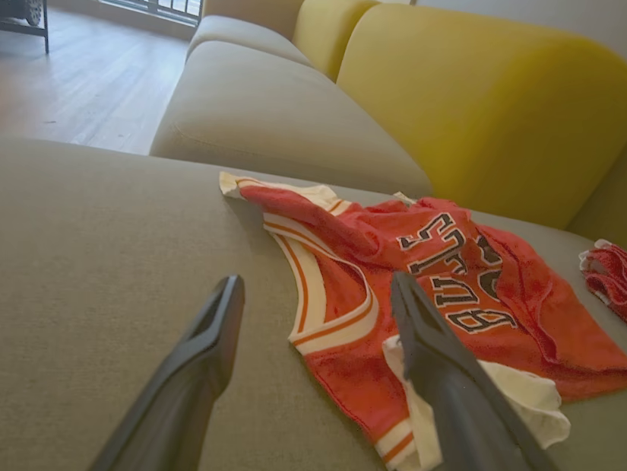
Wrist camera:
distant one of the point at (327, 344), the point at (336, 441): The point at (327, 344).
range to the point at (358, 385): 22.5cm.
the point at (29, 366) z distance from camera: 18.6cm.
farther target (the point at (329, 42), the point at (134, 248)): The point at (329, 42).
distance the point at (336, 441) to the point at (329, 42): 189.0cm.
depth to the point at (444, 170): 83.9cm.
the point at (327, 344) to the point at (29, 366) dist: 16.5cm.
